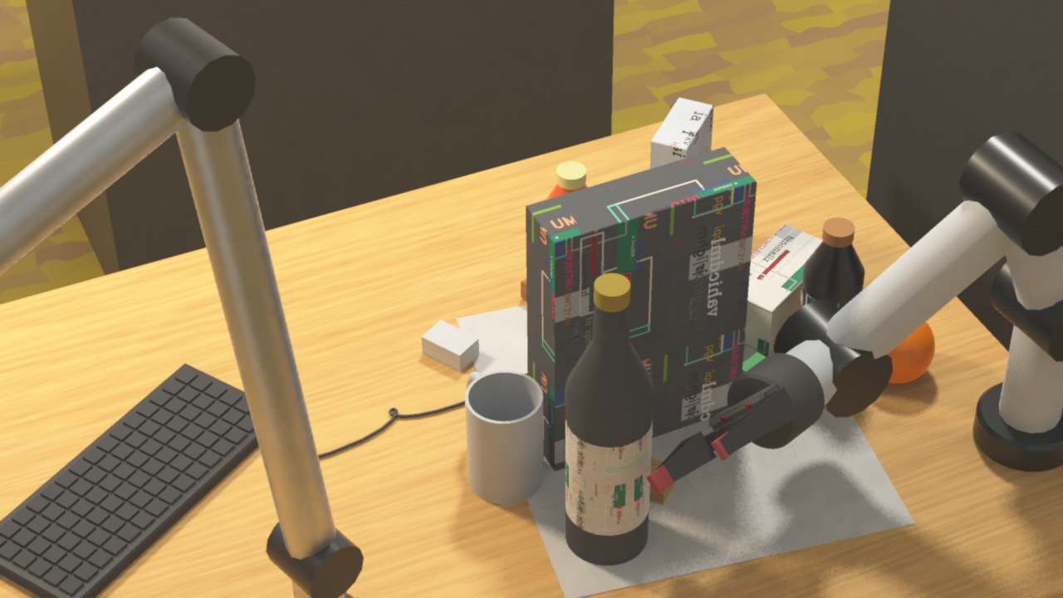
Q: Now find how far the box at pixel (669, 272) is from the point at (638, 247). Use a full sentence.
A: From the point at (638, 247) to the box at pixel (669, 272) it is 0.05 meters.
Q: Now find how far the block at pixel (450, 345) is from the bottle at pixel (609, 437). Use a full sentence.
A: From the bottle at pixel (609, 437) to the block at pixel (450, 345) it is 0.34 meters.
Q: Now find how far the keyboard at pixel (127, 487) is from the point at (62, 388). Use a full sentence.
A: From the point at (62, 388) to the keyboard at pixel (127, 487) it is 0.18 meters.
